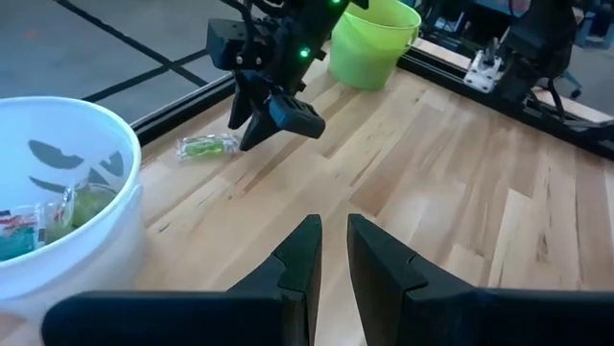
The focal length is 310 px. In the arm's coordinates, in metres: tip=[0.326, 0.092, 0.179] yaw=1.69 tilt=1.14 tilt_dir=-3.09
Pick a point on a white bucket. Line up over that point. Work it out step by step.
White bucket: at (69, 142)
Spot straight below the gripper: below the image
Offset right in the image: about -0.199 m
Offset up in the image: about 0.138 m
Image right, in the arm's axes = (cos(yaw), sin(yaw)) = (cos(1.69), sin(1.69)) = (-0.119, 0.993)
Image up, in the arm's axes = (-sin(yaw), cos(yaw)) = (-0.993, -0.119)
Move = offset right * image right + offset up * image up = -0.199 * (-0.119, 0.993) + 0.138 * (-0.993, -0.119) = (-0.113, -0.214) m
Goal = tip + move = (0.326, 0.092) + (-0.113, -0.214) = (0.213, -0.122) m
Distance to move = sqrt((-0.113)^2 + (-0.214)^2) = 0.242 m
Lined up already (within 0.02 m)? 0.242 >= 0.02, so no
